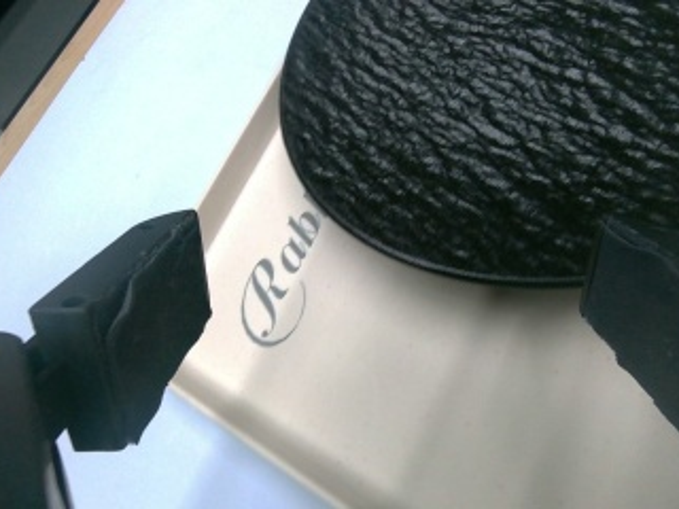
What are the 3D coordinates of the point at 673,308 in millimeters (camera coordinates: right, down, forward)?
(55, 9, 73)

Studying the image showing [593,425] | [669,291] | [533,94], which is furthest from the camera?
[533,94]

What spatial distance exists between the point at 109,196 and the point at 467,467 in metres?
0.233

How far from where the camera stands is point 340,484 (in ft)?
0.458

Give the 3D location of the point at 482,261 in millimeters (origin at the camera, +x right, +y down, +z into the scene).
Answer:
(42, 2, 133)

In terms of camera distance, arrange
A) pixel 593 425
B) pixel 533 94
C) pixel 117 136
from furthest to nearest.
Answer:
pixel 117 136 > pixel 533 94 > pixel 593 425

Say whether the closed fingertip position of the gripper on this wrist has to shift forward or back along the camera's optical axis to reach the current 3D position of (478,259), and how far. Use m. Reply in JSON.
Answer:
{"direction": "forward", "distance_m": 0.023}

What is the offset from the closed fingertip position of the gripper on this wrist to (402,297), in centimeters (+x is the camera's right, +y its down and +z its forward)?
(0.6, 1.3, 4.6)

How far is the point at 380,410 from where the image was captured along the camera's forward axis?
145 mm

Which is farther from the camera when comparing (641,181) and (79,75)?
(79,75)

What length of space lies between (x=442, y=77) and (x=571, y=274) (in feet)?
0.306

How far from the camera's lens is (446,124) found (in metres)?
0.159

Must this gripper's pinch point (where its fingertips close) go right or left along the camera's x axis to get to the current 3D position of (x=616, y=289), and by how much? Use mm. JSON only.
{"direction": "right", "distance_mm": 38}

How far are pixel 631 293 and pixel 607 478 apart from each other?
60mm

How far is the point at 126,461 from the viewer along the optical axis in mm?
184

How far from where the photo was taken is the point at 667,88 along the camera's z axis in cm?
13.1

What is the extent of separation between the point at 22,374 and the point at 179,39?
29.7 cm

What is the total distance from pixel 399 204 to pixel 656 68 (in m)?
0.088

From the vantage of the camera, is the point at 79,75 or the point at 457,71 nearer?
the point at 457,71

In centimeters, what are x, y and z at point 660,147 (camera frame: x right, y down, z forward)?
(9.1, -3.0, 12.4)

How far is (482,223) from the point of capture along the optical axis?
139 mm

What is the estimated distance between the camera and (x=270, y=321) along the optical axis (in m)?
0.176

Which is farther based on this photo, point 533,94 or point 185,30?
point 185,30

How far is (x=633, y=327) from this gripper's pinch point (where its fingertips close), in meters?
0.050

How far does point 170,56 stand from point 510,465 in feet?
0.985

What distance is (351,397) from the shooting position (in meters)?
0.151

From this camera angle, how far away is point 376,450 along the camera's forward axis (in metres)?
0.140
